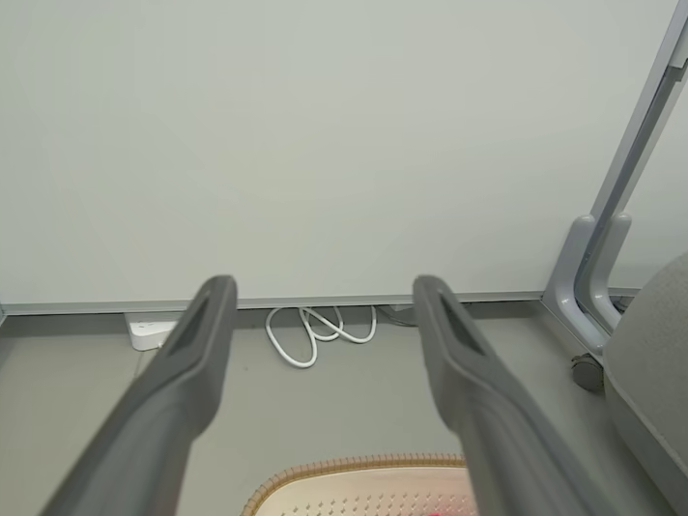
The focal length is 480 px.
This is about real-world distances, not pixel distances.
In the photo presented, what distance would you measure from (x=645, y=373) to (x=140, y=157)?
69.7 centimetres

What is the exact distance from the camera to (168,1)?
0.520 metres

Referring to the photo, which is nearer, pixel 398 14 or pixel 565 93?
pixel 398 14

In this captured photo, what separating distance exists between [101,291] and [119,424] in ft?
2.351

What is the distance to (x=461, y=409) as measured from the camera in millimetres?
72

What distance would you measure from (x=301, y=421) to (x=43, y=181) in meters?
0.473

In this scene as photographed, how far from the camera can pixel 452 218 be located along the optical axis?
2.473 ft

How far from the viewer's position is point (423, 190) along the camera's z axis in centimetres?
71.5

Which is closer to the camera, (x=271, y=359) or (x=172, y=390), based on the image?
(x=172, y=390)

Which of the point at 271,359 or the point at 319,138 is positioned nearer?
the point at 319,138

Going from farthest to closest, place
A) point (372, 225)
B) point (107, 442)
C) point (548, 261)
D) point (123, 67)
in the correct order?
point (548, 261)
point (372, 225)
point (123, 67)
point (107, 442)

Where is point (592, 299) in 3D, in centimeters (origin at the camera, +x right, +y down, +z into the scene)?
(47.2, 7.8, 88.9)

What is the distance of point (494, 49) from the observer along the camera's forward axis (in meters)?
0.619

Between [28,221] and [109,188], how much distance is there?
12.2 cm

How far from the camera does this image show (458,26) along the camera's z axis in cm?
59.4

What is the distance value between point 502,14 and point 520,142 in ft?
0.609

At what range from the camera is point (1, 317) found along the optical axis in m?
0.687

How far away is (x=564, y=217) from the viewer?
0.795 metres

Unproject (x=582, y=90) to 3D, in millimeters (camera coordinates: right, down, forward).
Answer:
(344, -242, 674)

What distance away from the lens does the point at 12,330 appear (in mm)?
751

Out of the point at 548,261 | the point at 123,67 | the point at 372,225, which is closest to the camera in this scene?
the point at 123,67

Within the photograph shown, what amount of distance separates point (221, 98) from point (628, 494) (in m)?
0.748

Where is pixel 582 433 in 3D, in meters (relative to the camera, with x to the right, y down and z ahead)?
(0.361, 0.266, 0.708)
